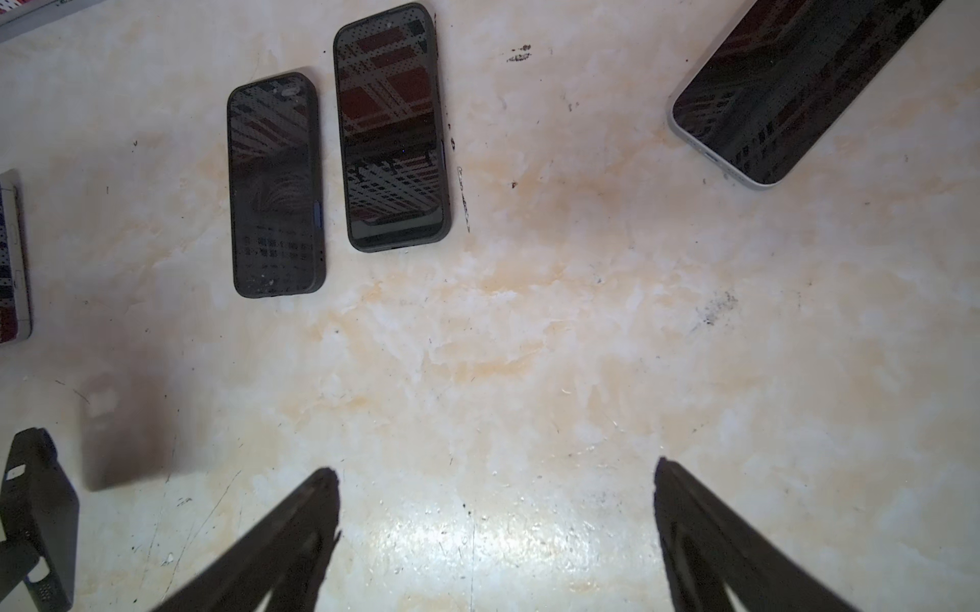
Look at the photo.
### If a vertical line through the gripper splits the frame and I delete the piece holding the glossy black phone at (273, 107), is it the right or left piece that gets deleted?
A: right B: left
B: left

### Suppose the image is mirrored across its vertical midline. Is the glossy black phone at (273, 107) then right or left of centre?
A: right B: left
A: right

